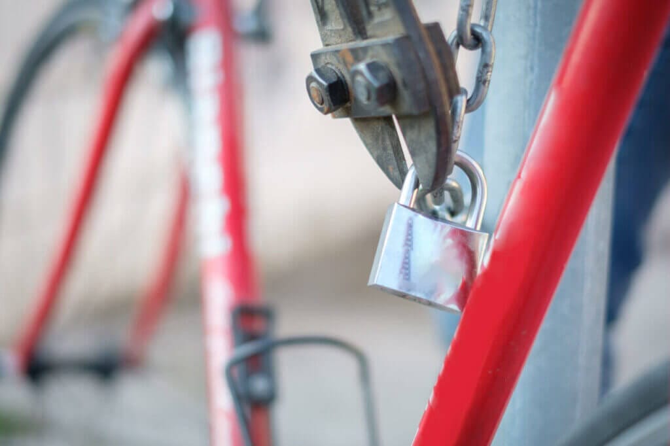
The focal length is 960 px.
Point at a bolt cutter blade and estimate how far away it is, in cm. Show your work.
Position in the image: (383, 146)
Endpoints: (366, 118), (402, 186)
Size in pixels = √((402 - 366)² + (186 - 118)²) = 77 px
Physical size ≈ 3.1 cm
Distance from the camera = focal length × physical size / size in pixels = 960 × 3.1 / 77 = 38.6 cm
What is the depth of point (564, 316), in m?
0.450
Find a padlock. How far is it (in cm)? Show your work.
Position in the image: (432, 246)
Endpoints: (407, 297), (474, 161)
Size in pixels = √((474 - 407)² + (297 - 161)²) = 152 px
Physical size ≈ 6.0 cm
Distance from the camera = focal length × physical size / size in pixels = 960 × 6.0 / 152 = 37.9 cm
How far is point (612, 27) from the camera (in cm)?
35.4
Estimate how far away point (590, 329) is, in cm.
45.4
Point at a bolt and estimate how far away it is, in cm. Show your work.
Position in the image: (327, 89)
Endpoints: (315, 68), (337, 109)
Size in pixels = √((337 - 315)² + (109 - 68)²) = 47 px
Physical size ≈ 1.8 cm
Distance from the camera = focal length × physical size / size in pixels = 960 × 1.8 / 47 = 36.8 cm
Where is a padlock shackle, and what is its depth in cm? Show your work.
Position in the image: (474, 188)
Endpoints: (402, 184), (486, 191)
Size in pixels = √((486 - 402)² + (191 - 184)²) = 84 px
Physical size ≈ 3.5 cm
Distance from the camera = focal length × physical size / size in pixels = 960 × 3.5 / 84 = 40.0 cm
